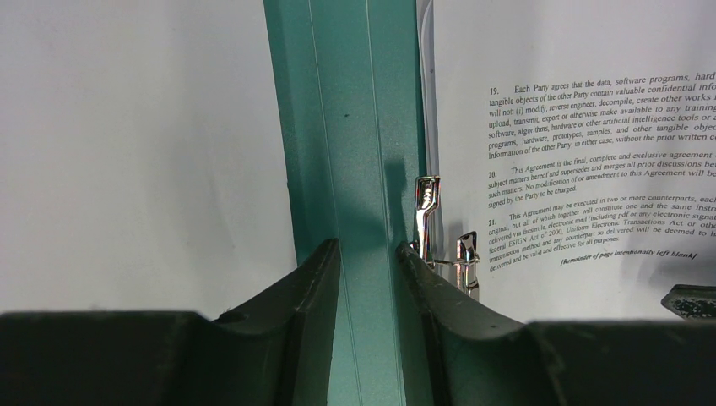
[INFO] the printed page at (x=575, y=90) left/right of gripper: right
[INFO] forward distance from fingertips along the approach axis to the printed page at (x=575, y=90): 0.063 metres
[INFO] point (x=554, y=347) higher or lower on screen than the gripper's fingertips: lower
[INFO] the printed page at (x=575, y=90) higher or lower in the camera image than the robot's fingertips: higher
